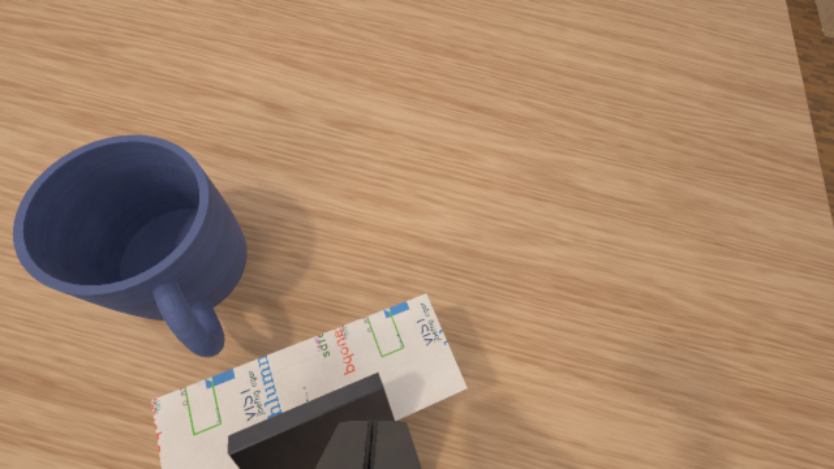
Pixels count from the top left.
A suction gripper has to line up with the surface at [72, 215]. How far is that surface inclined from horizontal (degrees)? 89
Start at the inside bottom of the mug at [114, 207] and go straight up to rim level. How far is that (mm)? 61
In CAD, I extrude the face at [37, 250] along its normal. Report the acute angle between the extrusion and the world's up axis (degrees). 90
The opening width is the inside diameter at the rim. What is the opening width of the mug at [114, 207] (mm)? 68
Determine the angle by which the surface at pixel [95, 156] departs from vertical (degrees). 0
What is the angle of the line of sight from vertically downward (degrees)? 24
